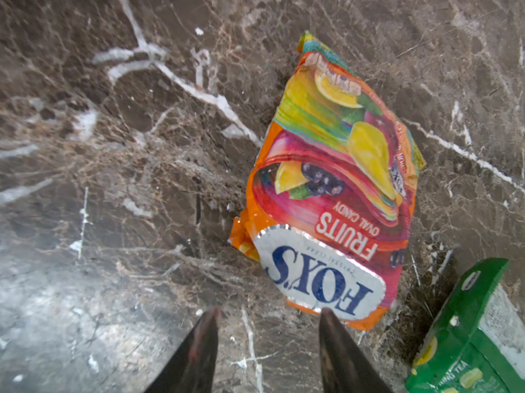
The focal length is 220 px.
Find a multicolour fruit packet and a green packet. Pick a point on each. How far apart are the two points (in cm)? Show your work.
Multicolour fruit packet: pixel (324, 223), depth ≈ 10.9 cm
Green packet: pixel (480, 356), depth ≈ 17.3 cm
Gap across the image ≈ 17.4 cm
Depth gap = 17.3 − 10.9 = 6.4 cm
Distance = √(gap across the image² + depth gap²) = √(17.4² + 6.4²) = 18.5 cm
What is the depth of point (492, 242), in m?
0.24
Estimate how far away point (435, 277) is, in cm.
20.9
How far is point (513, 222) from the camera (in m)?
0.25
